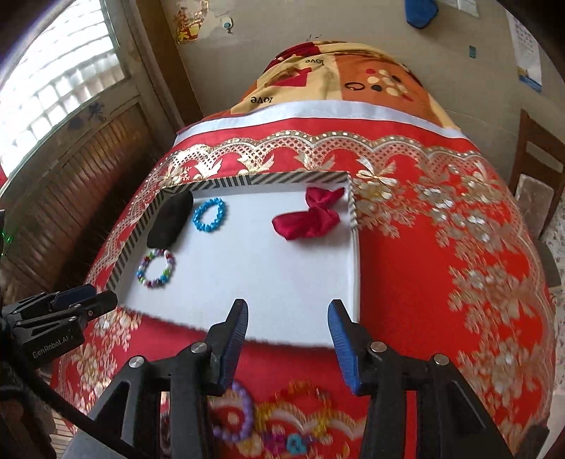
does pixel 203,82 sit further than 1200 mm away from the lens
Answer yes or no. no
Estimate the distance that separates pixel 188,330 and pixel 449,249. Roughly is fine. 332 mm
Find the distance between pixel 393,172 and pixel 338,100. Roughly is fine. 189 mm
